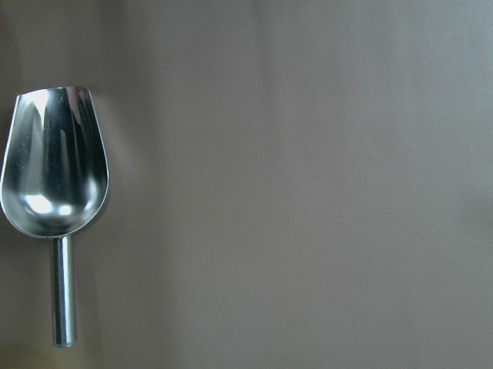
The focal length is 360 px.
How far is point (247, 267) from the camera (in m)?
0.36
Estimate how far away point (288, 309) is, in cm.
36.6
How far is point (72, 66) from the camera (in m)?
0.35
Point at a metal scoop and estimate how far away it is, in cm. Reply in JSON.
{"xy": [53, 162], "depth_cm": 34.0}
